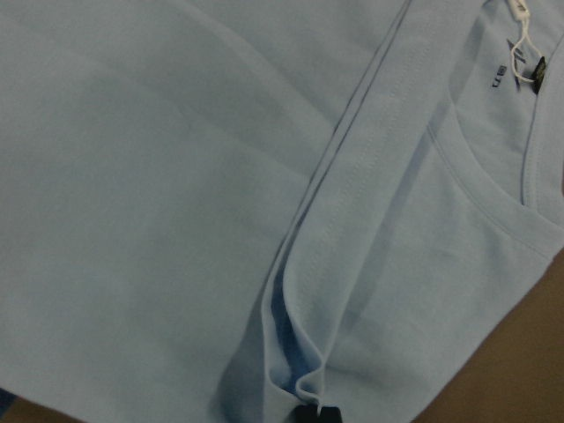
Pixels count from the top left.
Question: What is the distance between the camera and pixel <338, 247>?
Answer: The depth is 20 centimeters.

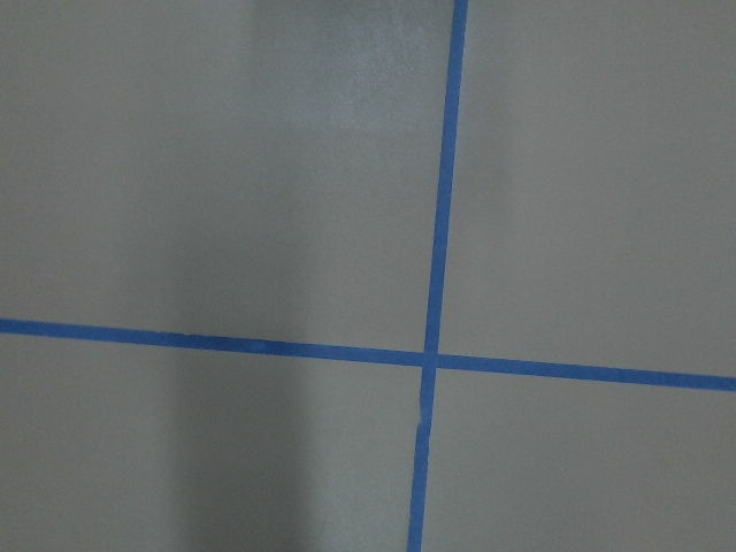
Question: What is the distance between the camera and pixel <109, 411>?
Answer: The depth is 37 centimeters.

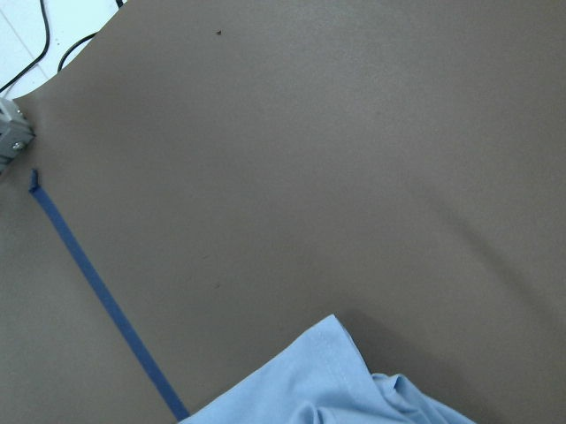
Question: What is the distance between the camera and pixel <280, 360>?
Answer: The depth is 25 centimeters.

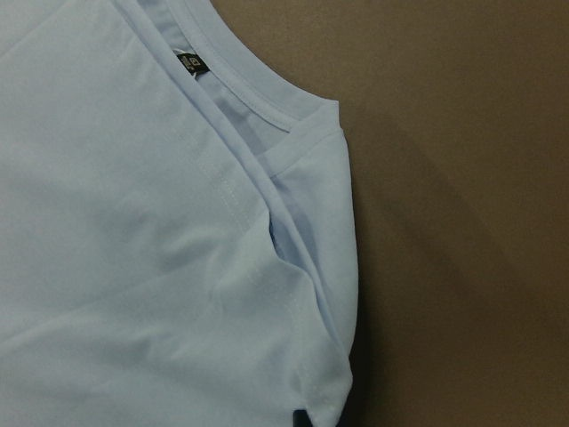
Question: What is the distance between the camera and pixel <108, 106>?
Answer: The depth is 26 centimeters.

